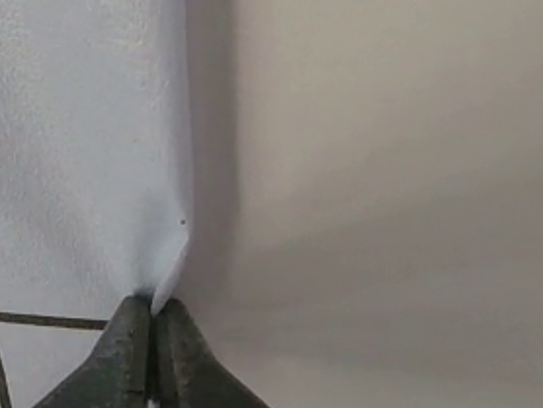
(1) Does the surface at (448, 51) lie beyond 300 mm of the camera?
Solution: no
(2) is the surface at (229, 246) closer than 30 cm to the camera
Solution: yes
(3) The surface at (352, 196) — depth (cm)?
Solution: Looks like 13.2 cm.
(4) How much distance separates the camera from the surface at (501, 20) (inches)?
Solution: I'd estimate 4.5 in.
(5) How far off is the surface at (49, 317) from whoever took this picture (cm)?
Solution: About 15.3 cm from the camera.
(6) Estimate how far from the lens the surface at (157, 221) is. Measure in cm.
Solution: 13.6 cm from the camera.
